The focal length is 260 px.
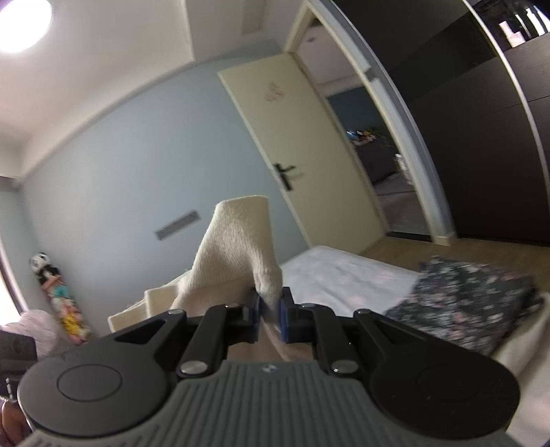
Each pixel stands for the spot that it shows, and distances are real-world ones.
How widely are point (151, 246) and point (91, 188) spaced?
2.804ft

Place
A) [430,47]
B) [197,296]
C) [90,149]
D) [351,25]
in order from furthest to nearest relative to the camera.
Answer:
1. [90,149]
2. [351,25]
3. [430,47]
4. [197,296]

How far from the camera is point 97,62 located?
4.990ft

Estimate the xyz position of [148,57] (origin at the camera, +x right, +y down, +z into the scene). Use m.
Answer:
(-1.195, -1.689, 1.864)

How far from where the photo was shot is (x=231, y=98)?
2125 millimetres

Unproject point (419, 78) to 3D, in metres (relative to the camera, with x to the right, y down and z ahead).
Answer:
(0.868, -0.888, 1.113)

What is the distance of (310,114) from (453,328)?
223.0 cm

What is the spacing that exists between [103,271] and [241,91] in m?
2.094

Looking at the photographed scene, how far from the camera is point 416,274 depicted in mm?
688

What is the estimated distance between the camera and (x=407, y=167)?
5.094ft

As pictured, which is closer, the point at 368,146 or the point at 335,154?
the point at 335,154

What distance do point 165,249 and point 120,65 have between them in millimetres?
1854

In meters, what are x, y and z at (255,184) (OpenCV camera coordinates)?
(-0.129, -0.400, 2.194)

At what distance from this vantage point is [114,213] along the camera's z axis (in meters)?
2.034

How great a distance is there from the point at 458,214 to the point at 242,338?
1.760 metres

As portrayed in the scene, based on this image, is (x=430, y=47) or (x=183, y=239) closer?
(x=430, y=47)

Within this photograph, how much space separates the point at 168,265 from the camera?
2135 mm

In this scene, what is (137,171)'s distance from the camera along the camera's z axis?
6.738ft

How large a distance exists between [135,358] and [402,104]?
1.788 metres

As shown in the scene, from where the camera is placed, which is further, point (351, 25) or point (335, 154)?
point (335, 154)

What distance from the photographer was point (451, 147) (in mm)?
1166

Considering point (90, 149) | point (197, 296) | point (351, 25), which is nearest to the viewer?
point (197, 296)

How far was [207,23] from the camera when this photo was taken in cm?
159.3
